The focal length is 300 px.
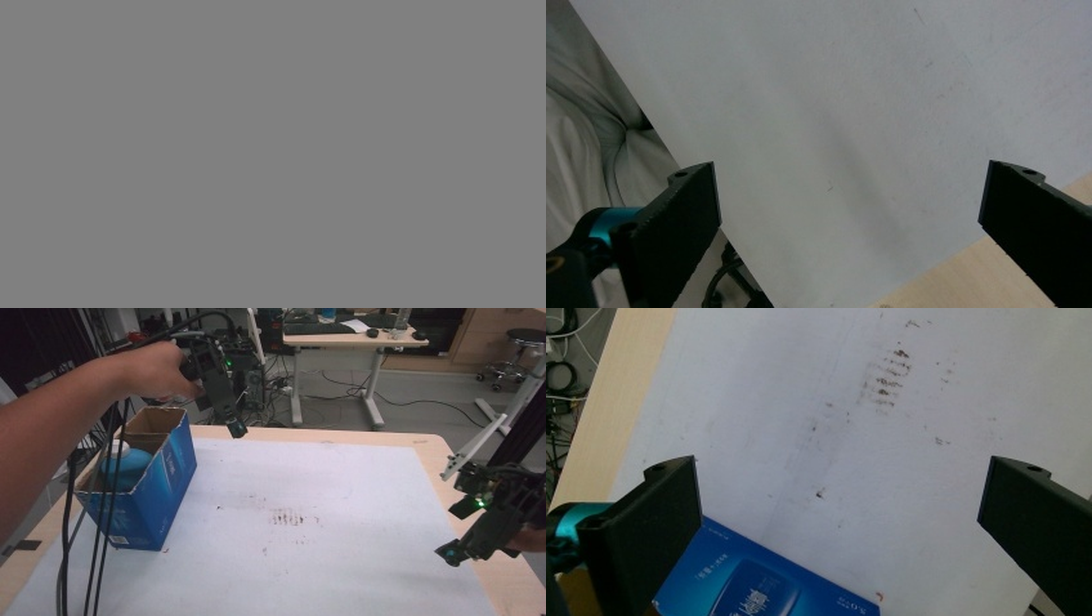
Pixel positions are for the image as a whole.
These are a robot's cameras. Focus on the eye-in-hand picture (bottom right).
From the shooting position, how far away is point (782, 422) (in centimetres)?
34.0

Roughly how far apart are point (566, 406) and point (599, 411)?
1014 millimetres

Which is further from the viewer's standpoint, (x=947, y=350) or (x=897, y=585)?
(x=897, y=585)

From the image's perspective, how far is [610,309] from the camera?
1.108 m

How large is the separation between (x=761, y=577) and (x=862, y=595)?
127 mm

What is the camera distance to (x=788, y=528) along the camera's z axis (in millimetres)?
347

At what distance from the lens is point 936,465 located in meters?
0.324

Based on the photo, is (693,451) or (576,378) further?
(576,378)

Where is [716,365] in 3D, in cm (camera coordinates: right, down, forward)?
(-12.1, -11.4, 34.4)

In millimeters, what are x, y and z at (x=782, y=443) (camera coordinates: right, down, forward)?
(-42, -22, 342)

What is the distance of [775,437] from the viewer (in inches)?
13.47

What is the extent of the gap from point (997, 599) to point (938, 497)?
13.0 centimetres

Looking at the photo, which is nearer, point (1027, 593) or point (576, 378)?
point (1027, 593)

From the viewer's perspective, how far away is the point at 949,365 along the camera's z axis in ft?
1.036

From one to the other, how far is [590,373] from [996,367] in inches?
53.81

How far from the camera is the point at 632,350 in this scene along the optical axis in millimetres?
373

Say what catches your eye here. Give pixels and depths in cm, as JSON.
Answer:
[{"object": "blue box", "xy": [757, 588], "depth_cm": 26.6}]

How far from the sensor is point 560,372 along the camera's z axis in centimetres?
112.4
